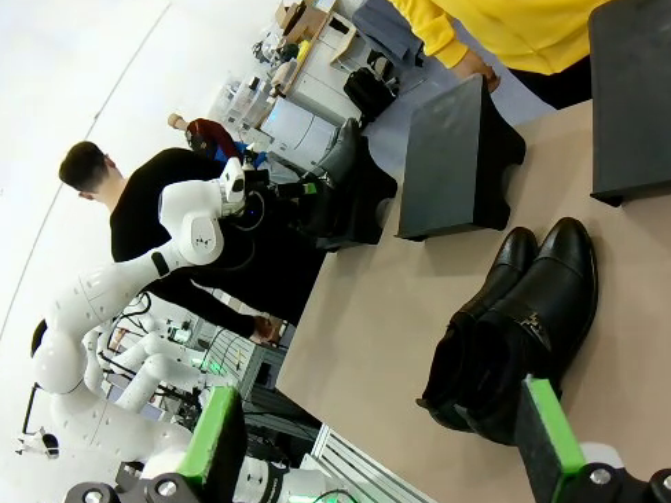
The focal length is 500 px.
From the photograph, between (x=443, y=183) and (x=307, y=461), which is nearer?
(x=443, y=183)

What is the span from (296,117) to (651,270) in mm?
4449

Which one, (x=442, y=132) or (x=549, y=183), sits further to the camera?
(x=442, y=132)

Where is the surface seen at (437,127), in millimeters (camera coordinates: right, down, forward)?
(170, -209, 805)

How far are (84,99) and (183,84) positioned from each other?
121.8 centimetres

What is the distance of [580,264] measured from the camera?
503mm

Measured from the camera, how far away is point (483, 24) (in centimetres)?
82.0

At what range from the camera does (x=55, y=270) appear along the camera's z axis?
14.653 feet

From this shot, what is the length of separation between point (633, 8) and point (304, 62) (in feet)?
15.242

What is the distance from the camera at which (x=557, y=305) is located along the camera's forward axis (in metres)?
0.482

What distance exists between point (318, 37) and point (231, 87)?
4.890 ft

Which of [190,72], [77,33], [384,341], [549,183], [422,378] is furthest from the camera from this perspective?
[190,72]

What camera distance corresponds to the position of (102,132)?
5.017 meters

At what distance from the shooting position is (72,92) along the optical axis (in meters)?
4.702

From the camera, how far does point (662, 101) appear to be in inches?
16.10

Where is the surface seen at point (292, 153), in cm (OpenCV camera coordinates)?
(-42.7, -95.8, 478.9)

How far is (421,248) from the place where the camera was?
896mm

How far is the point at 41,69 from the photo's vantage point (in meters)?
4.503

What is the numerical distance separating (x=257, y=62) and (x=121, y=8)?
187.0cm

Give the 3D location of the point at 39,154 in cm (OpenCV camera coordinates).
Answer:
(-310.1, -101.1, 450.4)

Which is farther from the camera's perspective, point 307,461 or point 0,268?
point 0,268

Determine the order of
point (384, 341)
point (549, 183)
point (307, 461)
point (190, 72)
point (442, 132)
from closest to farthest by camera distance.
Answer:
point (549, 183)
point (442, 132)
point (384, 341)
point (307, 461)
point (190, 72)

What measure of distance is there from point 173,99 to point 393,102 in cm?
270.0
